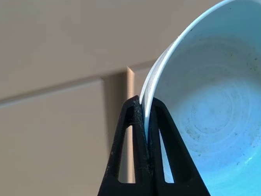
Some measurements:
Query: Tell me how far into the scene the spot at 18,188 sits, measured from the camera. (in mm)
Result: 302 millimeters
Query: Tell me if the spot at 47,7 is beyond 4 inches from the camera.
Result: yes
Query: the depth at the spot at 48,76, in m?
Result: 0.232 meters
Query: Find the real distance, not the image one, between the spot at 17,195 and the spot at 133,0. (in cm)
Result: 26.8 centimeters
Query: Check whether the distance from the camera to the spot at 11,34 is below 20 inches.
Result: yes
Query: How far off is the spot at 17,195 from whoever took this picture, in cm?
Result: 30.9 centimeters
